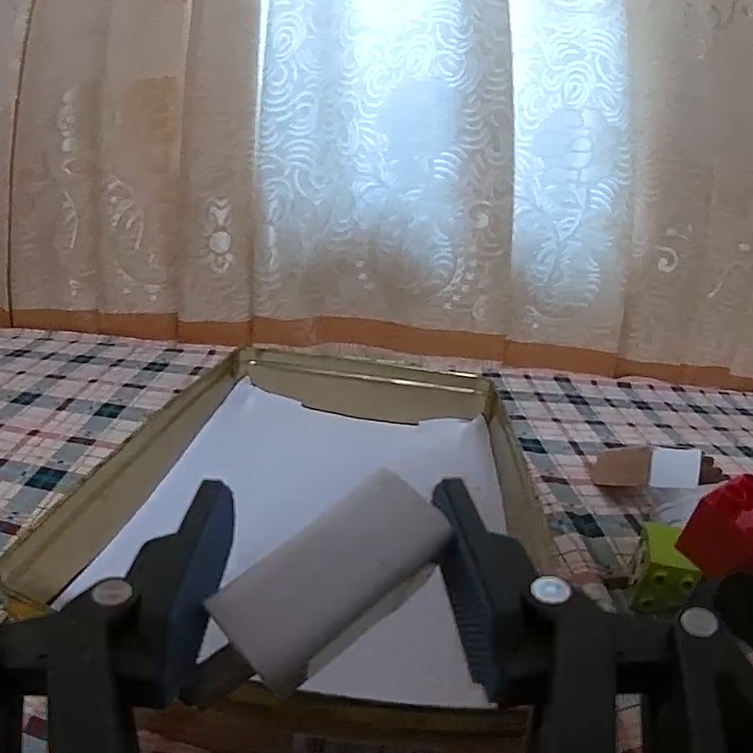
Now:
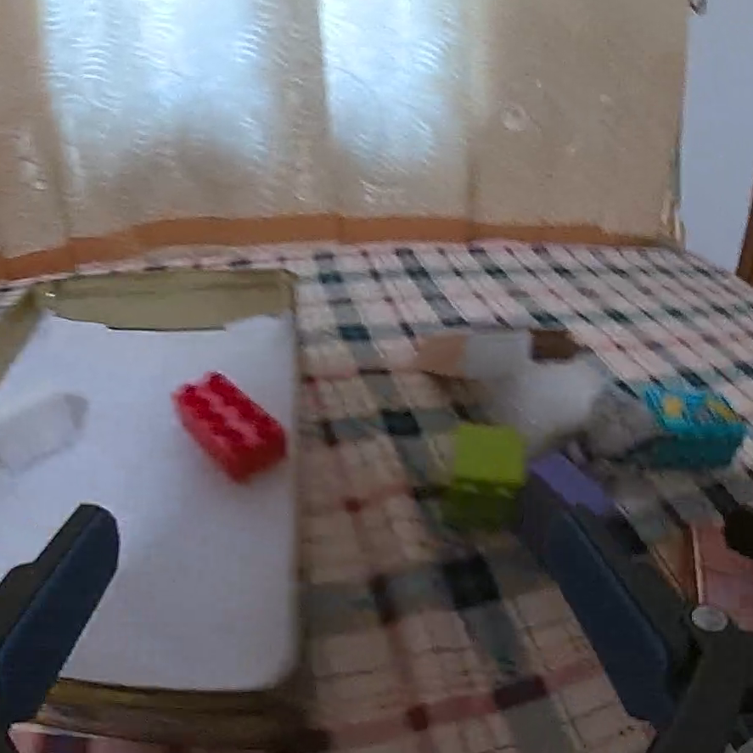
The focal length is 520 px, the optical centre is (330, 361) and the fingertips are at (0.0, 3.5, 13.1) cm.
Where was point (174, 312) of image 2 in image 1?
[368, 401]
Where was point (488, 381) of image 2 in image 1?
[659, 494]
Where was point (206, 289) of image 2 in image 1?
[403, 384]
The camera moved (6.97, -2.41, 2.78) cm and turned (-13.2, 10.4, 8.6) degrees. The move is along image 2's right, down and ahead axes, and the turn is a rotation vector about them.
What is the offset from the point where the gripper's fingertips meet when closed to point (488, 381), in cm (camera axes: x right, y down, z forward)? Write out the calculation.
Match in image 1: (659, 494)
Lens distortion: too large to triangulate
Depth ≈ 29.6 cm
Right of the camera ≈ 9.3 cm
Down from the camera ≈ 1.2 cm
From the fingertips = (right, down, depth) - fingertips = (9.3, 1.2, 29.6) - (0.0, 3.5, 13.1) = (9.3, -2.3, 16.5) cm
If I closed now, would that point be between the fingertips? no
